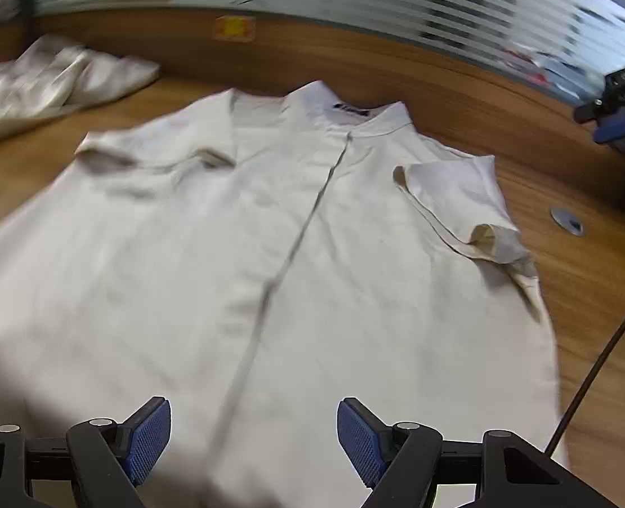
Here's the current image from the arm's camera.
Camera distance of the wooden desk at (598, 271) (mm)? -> 421 mm
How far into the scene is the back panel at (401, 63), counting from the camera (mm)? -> 584 mm
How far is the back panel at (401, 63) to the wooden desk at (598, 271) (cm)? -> 40.8 cm
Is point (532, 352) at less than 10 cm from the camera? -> no
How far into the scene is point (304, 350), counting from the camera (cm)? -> 26.5 cm
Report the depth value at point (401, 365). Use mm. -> 270 mm
